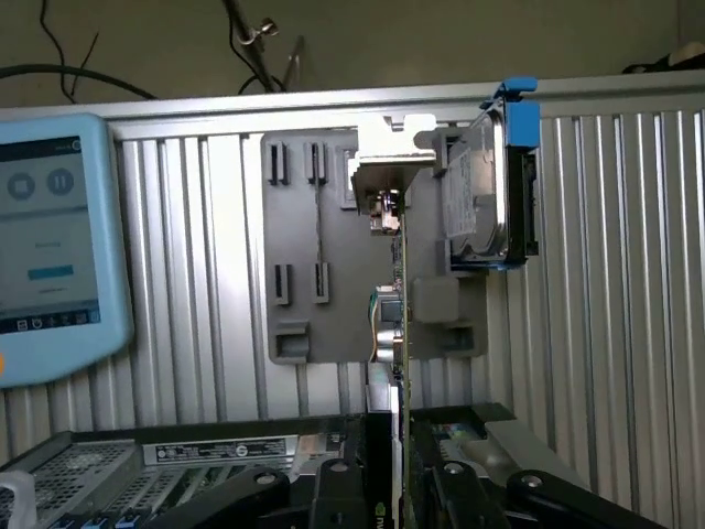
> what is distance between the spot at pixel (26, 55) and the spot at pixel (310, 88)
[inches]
That's roughly 32.6in.
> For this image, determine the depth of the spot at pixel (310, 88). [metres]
1.226m or so.
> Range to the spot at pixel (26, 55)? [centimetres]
Roughly 124.0cm from the viewpoint.
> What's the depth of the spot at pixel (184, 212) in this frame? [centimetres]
Roughly 41.3cm from the viewpoint.
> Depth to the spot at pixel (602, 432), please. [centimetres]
Close to 42.4cm.
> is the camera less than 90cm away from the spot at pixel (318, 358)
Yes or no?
Yes.
